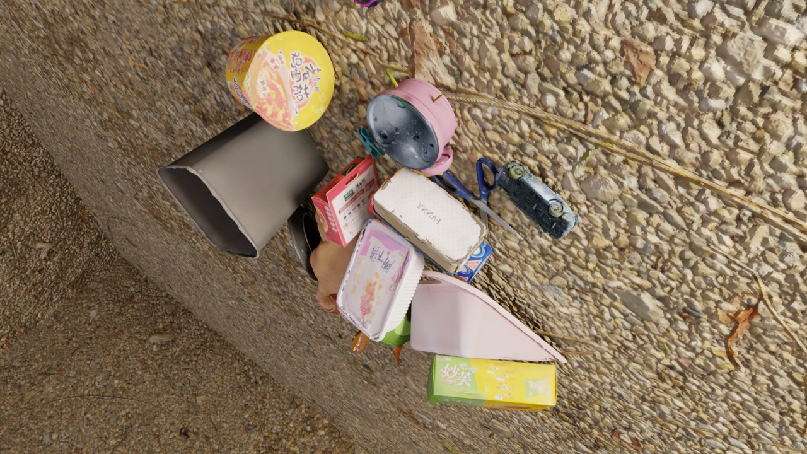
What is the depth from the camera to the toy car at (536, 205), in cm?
73.9
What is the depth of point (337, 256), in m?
1.05
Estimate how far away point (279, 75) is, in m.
0.79
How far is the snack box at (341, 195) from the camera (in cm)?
96.6
